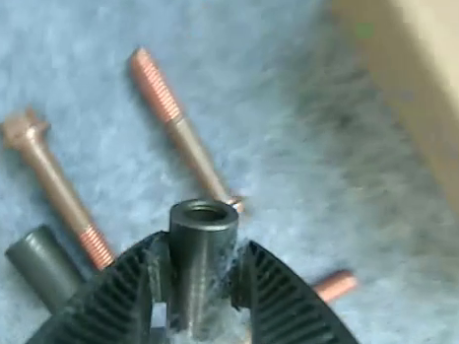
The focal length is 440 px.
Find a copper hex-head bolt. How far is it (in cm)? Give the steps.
Position in the image: (22, 130)
Edges: (12, 114), (108, 243)
Size in the image = sqrt((108 - 12)^2 + (243 - 114)^2) = 161 px
Actual size: about 5.8 cm
Distance from the camera = focal length * actual size / size in the image = 440 * 5.8 / 161 = 15.9 cm
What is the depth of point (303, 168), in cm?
17.5
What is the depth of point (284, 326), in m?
0.091
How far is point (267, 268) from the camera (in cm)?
11.2
